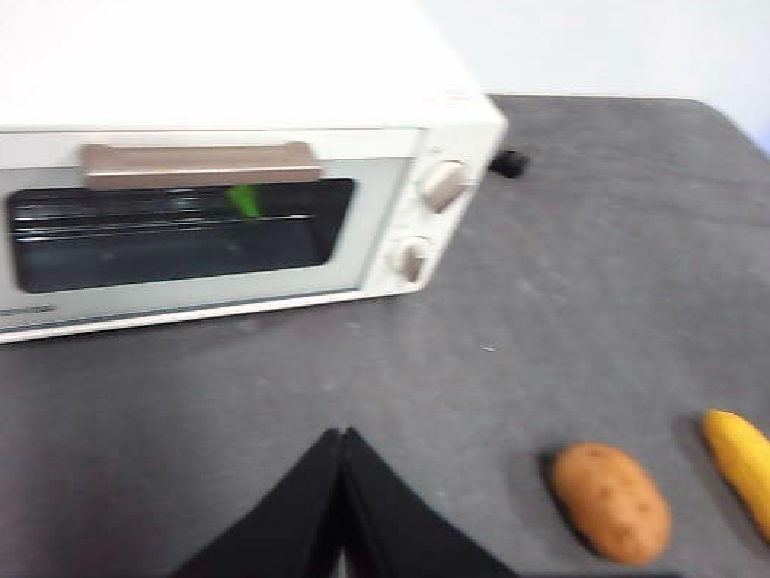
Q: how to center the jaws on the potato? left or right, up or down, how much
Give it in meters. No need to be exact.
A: right by 0.19, then down by 0.21
